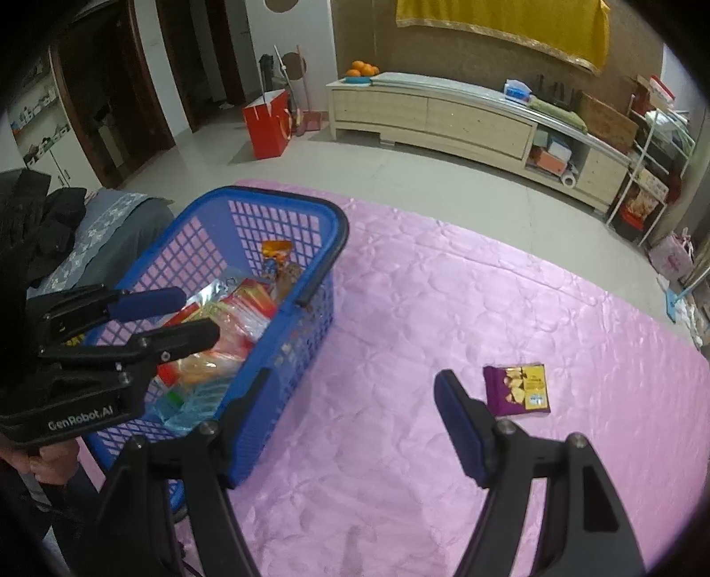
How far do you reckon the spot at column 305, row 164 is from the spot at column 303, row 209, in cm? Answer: about 127.8 cm
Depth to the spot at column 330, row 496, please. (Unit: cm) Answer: about 19.2 cm
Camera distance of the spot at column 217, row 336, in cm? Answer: about 14.2 cm
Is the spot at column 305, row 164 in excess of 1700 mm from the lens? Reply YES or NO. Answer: NO
